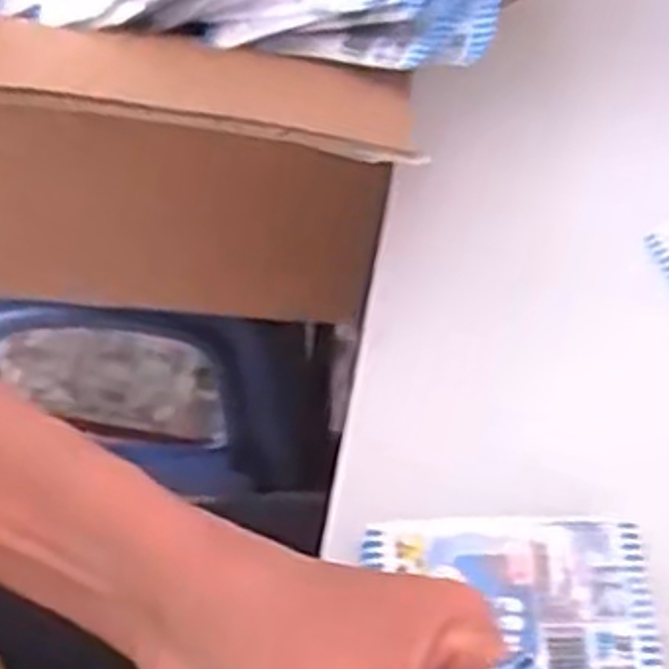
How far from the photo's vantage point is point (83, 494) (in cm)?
34.0

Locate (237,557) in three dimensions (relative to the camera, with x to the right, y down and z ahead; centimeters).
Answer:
(-2.7, 6.2, 32.5)

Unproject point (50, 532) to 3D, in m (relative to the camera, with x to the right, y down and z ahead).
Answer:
(-0.082, 0.057, 0.342)

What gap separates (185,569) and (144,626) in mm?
20

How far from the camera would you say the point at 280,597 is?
31.8cm

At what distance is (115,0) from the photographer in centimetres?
52.0

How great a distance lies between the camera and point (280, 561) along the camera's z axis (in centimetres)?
32.9

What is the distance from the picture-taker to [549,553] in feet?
1.453

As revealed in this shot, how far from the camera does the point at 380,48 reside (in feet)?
1.654

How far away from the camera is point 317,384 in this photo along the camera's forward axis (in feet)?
3.560

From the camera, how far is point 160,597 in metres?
0.323

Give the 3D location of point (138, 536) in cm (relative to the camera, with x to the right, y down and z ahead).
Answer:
(-5.5, 5.7, 33.1)

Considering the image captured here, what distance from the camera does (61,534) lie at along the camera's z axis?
341mm
